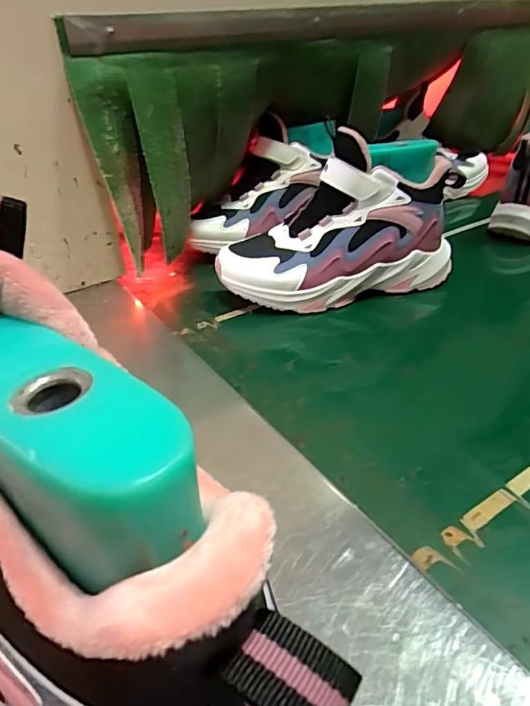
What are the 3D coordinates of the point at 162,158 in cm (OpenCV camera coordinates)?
(-10.7, -20.2, 51.9)

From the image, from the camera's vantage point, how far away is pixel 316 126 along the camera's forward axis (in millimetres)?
654

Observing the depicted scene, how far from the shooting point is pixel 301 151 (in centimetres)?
63.4

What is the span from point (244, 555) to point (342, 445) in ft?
0.853

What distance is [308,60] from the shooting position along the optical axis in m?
0.574

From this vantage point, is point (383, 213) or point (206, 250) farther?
point (206, 250)

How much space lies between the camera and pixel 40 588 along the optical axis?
11.0cm

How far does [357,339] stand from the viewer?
0.553 metres

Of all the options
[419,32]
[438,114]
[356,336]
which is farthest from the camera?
[438,114]

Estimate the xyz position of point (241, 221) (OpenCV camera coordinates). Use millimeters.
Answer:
(-29, -168, 635)

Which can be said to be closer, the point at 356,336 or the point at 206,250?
the point at 356,336

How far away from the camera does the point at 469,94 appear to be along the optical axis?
2.502 ft

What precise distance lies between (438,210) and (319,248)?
13.6 cm

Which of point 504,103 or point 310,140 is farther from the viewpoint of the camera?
point 504,103

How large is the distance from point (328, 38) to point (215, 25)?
14.0cm

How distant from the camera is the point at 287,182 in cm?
64.4

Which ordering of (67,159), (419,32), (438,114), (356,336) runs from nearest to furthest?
(67,159), (356,336), (419,32), (438,114)

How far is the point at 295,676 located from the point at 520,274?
677mm

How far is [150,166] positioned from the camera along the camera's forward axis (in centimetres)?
51.5

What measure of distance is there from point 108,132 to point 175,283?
0.180 metres

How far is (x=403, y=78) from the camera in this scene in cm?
70.3

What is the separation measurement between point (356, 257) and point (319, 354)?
0.110m

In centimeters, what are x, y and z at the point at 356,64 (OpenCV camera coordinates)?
(11.1, -35.1, 60.6)
